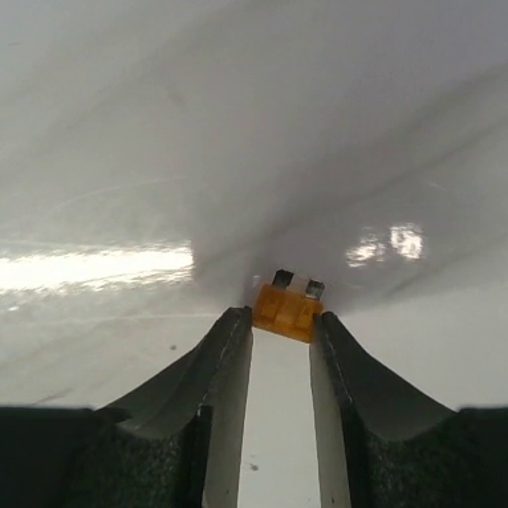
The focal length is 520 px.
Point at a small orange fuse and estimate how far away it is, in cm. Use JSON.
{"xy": [288, 304], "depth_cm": 14.8}
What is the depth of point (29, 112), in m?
0.125
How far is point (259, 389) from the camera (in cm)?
17.1
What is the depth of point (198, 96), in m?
0.124
